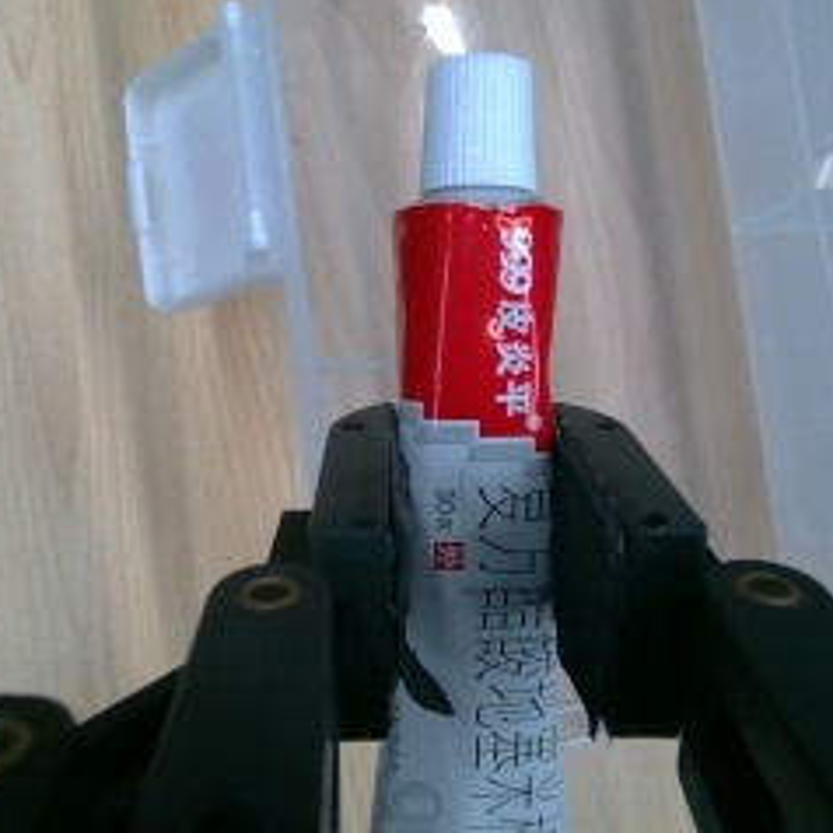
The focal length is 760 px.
Using the ribbed white plastic cap near (x=477, y=155) as the origin, is the red-and-white ointment tube near (x=467, y=757) up or down along the image's vertical axis? -> down
Does the ribbed white plastic cap near (x=477, y=155) have a width above 0.026m? Write 1 for yes and 0 for no. -> 0
